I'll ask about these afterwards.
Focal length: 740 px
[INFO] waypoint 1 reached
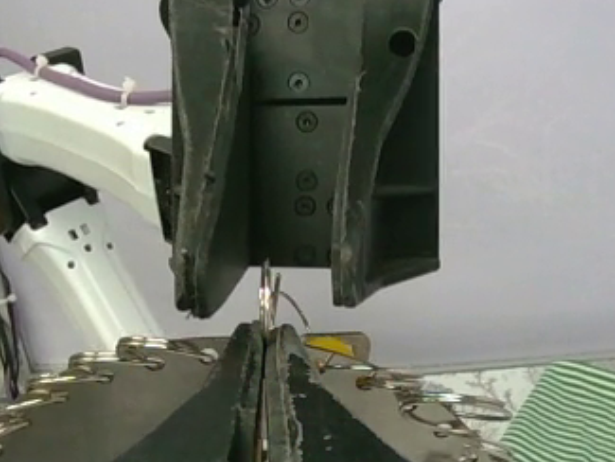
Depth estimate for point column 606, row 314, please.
89.3 centimetres.

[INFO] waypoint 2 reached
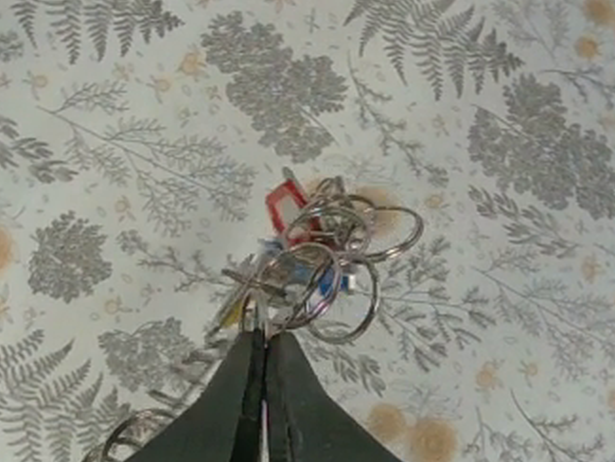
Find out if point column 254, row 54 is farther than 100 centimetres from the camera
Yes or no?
No.

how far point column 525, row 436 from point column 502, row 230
16.5 centimetres.

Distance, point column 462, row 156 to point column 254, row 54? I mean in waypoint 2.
18.6 centimetres.

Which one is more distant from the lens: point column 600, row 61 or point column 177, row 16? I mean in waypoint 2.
Point column 600, row 61.

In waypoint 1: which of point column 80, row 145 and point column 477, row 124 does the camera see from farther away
Point column 477, row 124.

